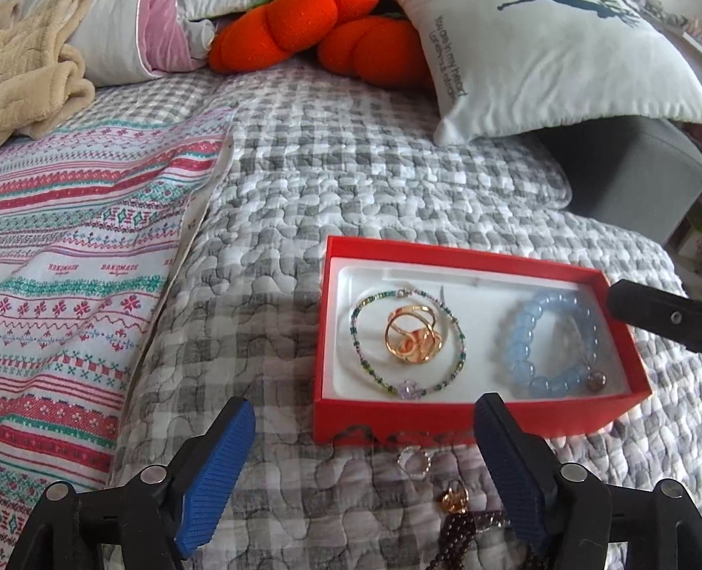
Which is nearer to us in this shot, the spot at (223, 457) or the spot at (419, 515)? The spot at (223, 457).
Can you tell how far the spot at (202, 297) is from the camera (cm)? About 23.1 centimeters.
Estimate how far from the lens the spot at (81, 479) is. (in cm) About 17.4 centimeters.
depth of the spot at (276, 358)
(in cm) About 20.4 centimeters.
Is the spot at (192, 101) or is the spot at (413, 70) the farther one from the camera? The spot at (192, 101).
